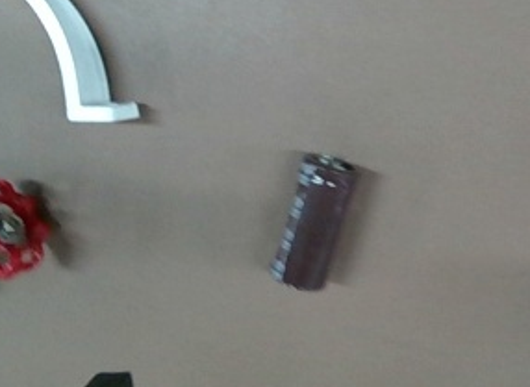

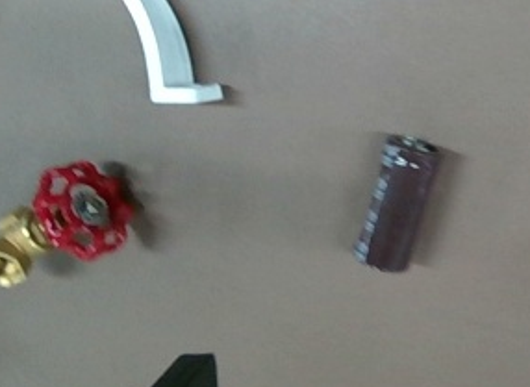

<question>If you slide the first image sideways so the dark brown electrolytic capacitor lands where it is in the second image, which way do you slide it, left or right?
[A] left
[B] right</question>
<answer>[B] right</answer>
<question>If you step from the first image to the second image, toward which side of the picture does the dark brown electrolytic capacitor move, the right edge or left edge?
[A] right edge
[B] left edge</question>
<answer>[A] right edge</answer>
